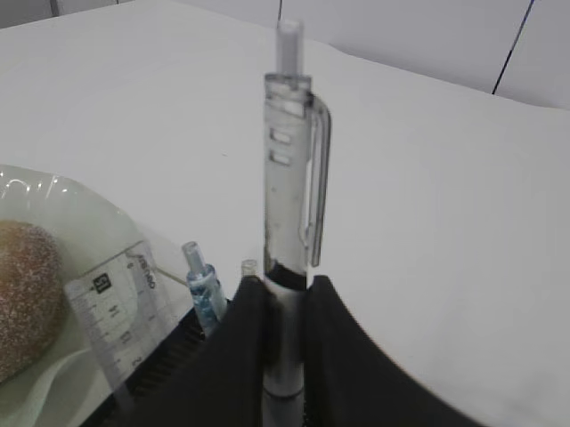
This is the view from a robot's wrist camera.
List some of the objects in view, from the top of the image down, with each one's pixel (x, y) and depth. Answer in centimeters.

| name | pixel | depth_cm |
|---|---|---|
| white bowl | [87, 229] | 29.4 |
| blue pen | [209, 301] | 15.8 |
| clear plastic ruler | [121, 304] | 13.9 |
| brown donut | [32, 310] | 22.7 |

